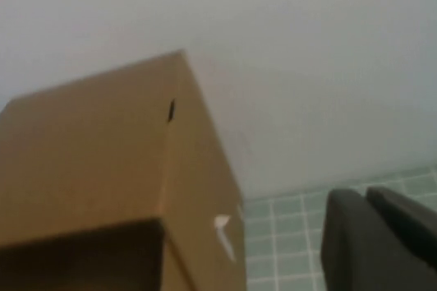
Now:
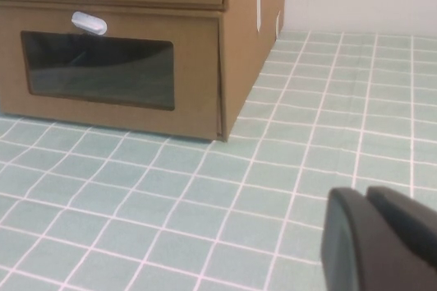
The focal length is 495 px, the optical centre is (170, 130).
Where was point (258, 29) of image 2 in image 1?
[233, 264]
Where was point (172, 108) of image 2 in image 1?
out of view
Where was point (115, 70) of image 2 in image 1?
out of view
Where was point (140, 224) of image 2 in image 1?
out of view
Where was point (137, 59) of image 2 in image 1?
out of view
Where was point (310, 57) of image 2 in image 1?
[284, 242]
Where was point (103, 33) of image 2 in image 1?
out of view
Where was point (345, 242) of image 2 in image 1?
on the gripper
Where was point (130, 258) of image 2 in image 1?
out of view
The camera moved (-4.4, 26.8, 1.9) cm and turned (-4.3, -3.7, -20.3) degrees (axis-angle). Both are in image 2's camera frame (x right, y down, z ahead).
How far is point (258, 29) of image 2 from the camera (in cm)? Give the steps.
In image 1: (233, 264)
Lens distortion: small
Without the rotation = (233, 264) rotated by (4.3, 3.7, 20.3) degrees = (220, 245)
Shift in y = 245 − 29 = 216 px
Pixels from centre = 245 − 130 = 115 px
Depth = (focal length × move down − pixels from centre × move ahead) ÷ shift = (495 × 26.8 − 115 × 1.9) ÷ 216 = (13266 − 218.5) ÷ 216 = 13047.5 ÷ 216 = 60.4 cm
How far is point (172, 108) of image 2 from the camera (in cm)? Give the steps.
In image 1: out of view, so can't triangulate
Depth ≈ 53.2 cm
